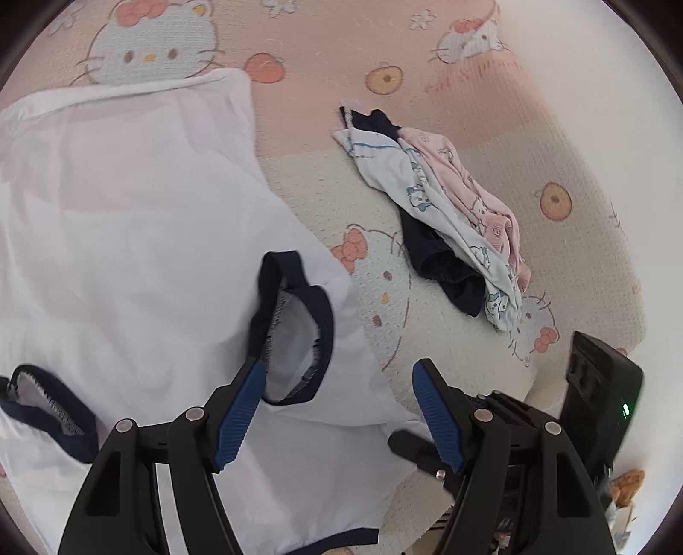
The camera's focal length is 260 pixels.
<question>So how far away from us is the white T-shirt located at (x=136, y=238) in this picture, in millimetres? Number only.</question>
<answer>140</answer>
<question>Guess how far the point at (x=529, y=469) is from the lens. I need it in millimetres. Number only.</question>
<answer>56</answer>
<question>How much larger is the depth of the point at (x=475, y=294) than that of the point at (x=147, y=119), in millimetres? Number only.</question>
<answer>119</answer>
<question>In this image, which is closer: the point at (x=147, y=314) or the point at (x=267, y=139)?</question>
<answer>point at (x=147, y=314)</answer>
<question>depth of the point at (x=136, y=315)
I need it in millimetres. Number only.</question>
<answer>125</answer>
